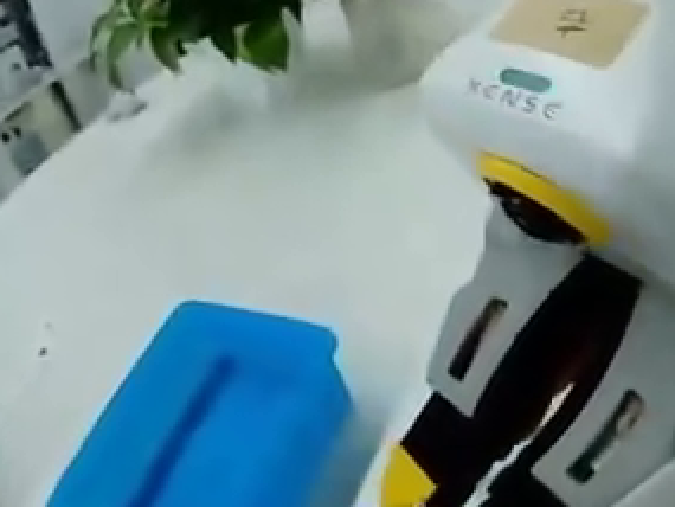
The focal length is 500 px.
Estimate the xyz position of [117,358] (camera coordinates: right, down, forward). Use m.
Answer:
(-0.188, 0.086, 0.386)

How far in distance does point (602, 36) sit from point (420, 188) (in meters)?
0.366

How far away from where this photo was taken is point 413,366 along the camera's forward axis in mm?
292

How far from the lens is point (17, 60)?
258.8 cm

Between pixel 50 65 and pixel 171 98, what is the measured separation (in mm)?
2697

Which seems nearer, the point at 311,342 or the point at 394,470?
the point at 394,470

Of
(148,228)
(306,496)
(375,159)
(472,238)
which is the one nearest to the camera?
(306,496)

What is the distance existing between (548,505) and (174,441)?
0.251 meters

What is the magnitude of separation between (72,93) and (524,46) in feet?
11.248

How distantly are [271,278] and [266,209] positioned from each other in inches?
4.11

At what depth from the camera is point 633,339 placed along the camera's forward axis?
0.104 m

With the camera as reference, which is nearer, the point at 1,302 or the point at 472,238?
the point at 472,238

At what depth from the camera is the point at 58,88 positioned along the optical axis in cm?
282.5

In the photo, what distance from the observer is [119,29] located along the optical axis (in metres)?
0.556

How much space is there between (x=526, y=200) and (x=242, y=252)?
1.241ft

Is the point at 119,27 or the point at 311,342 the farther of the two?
the point at 119,27

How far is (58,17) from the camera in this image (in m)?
2.636

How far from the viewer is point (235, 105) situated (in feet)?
2.465

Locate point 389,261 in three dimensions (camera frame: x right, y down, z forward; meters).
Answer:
(0.039, 0.006, 0.369)

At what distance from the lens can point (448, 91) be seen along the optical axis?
0.080 m

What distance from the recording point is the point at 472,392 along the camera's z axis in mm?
136

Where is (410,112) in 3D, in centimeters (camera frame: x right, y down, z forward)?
(8.0, -16.1, 54.9)

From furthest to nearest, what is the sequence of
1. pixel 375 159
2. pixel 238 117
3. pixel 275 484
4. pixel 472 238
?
pixel 238 117 > pixel 375 159 > pixel 472 238 > pixel 275 484
